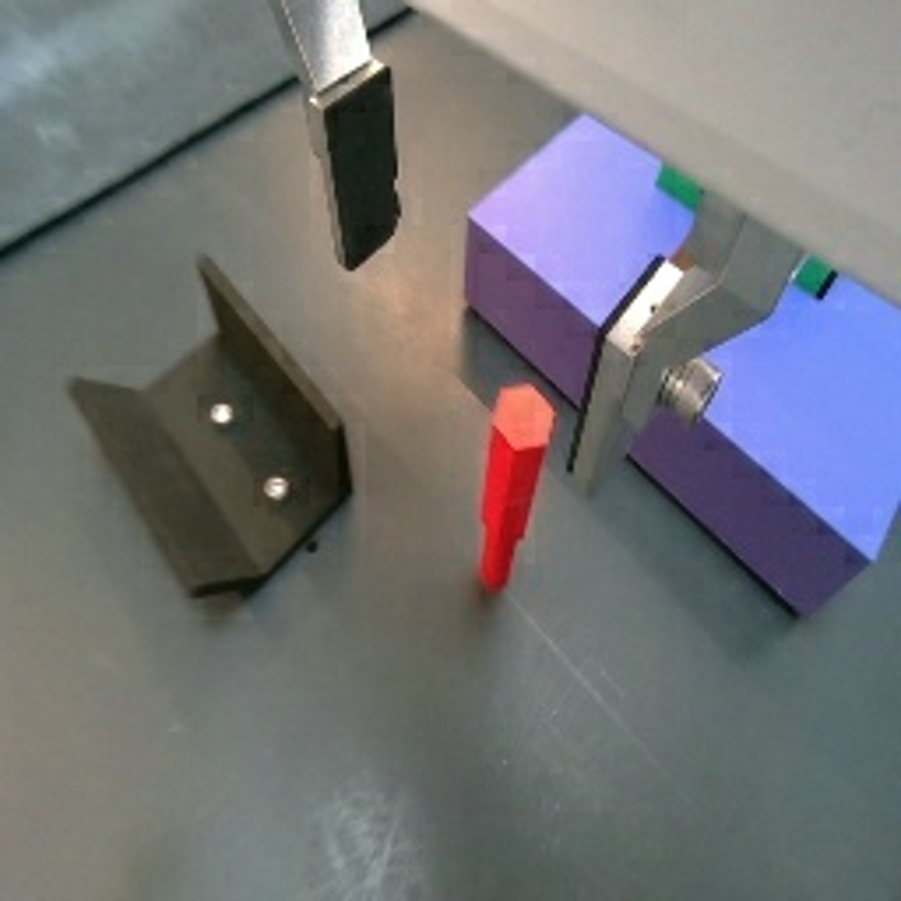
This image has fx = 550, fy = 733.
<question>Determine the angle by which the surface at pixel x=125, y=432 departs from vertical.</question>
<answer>38 degrees.</answer>
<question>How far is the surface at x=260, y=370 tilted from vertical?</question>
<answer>5 degrees.</answer>
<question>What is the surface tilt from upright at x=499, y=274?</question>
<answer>0 degrees.</answer>
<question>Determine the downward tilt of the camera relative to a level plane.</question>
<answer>56 degrees.</answer>
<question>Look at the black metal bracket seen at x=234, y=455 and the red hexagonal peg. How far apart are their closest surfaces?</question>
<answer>7.0 cm.</answer>
